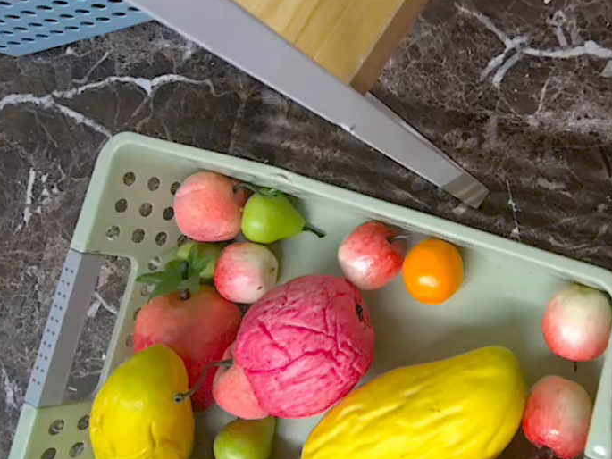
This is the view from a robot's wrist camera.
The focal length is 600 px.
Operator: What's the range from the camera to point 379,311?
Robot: 34.8 cm
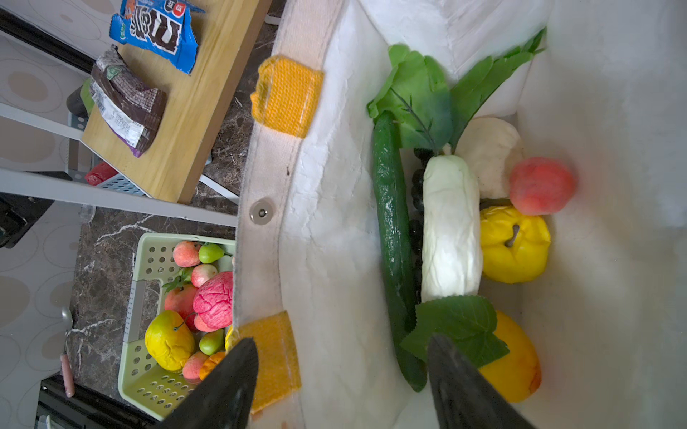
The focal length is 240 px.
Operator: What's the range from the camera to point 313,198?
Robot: 17.3 cm
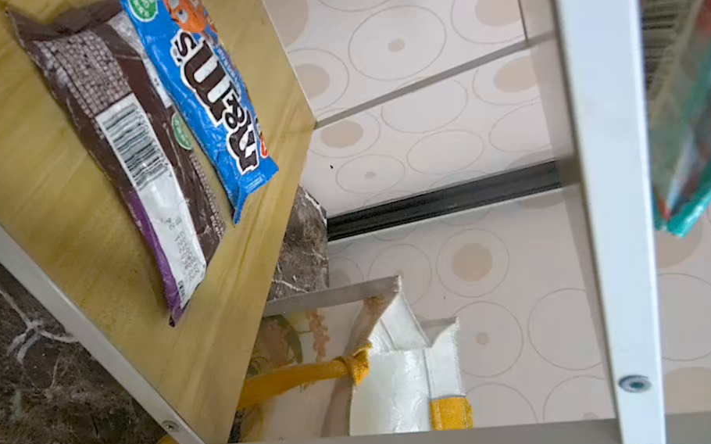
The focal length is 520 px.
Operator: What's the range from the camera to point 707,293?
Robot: 73.9 cm
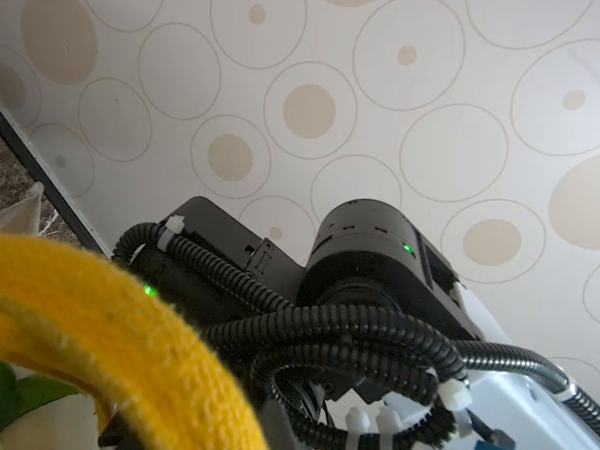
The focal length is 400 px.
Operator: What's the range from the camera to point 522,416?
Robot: 19.4 cm
